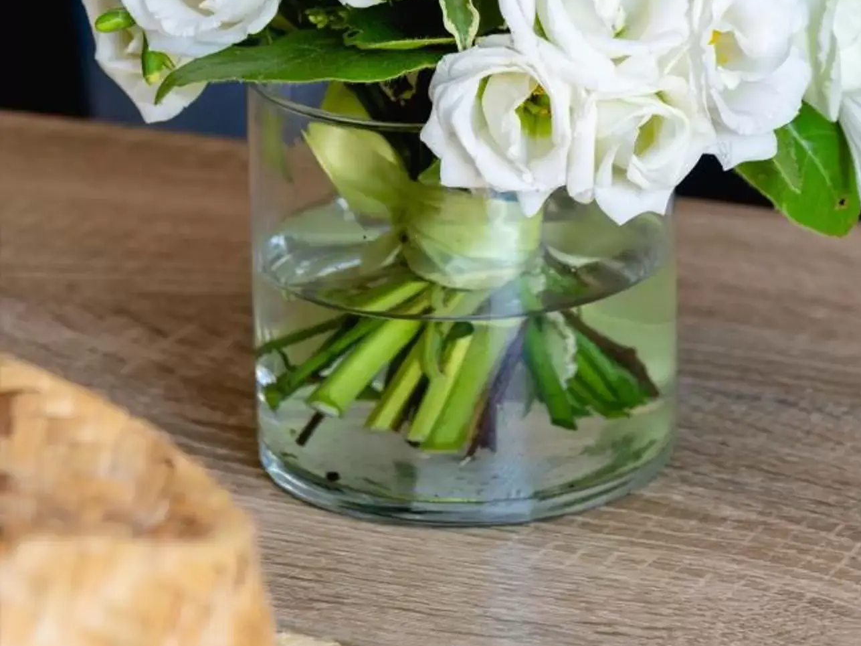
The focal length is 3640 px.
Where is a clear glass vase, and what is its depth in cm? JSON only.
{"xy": [446, 329], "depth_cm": 109.2}
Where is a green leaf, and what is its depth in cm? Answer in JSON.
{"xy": [302, 62], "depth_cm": 102.4}
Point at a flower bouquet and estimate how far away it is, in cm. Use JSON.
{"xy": [508, 56], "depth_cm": 99.4}
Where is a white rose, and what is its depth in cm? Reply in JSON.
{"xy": [746, 52], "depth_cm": 101.2}
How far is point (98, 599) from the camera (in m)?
0.78
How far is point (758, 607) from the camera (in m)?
1.05
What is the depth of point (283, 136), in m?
1.11
